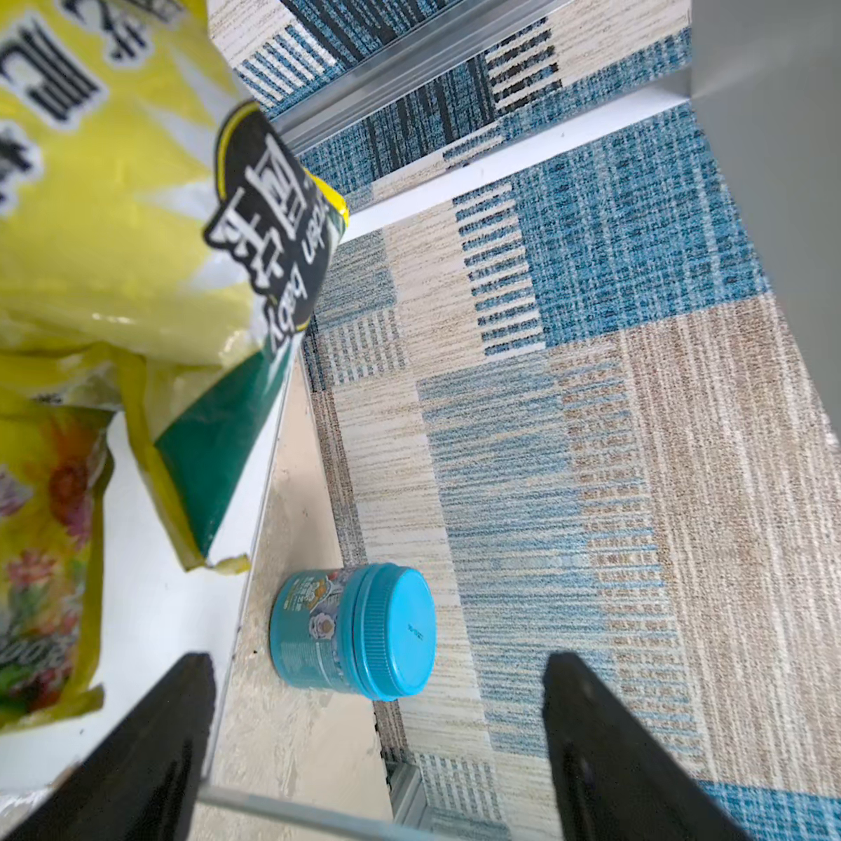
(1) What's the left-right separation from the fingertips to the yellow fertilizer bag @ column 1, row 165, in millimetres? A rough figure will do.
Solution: Relative to the jaws, the side-to-side position of the yellow fertilizer bag @ column 1, row 165 is 50 millimetres to the left.
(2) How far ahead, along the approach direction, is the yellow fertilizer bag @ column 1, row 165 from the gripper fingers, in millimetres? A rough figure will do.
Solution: Along where the gripper points, the separation between its tips and the yellow fertilizer bag @ column 1, row 165 is 6 millimetres.
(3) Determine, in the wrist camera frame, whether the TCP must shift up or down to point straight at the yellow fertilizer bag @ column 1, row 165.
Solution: To be aimed dead at the yellow fertilizer bag @ column 1, row 165, I should move in my camera view up.
